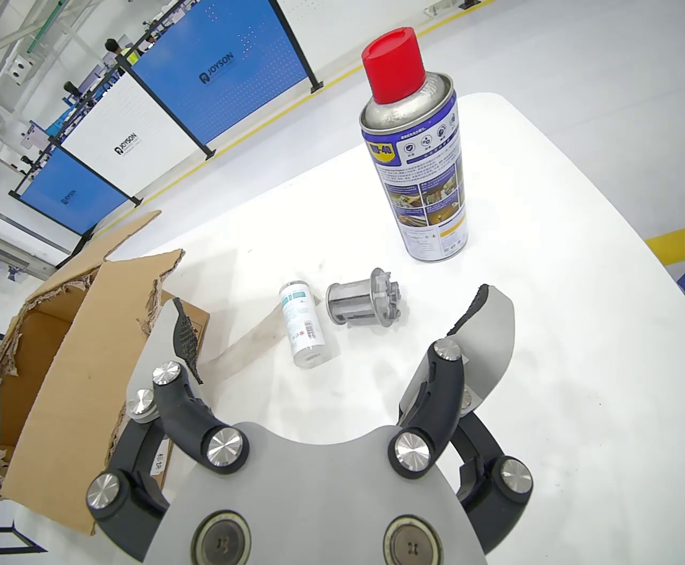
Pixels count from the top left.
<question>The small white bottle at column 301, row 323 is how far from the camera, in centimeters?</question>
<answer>27.6 cm</answer>
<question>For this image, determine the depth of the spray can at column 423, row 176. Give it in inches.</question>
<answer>7.2 in</answer>
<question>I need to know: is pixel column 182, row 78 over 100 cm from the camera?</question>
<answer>yes</answer>
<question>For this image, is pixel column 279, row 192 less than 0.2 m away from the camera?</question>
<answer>no</answer>
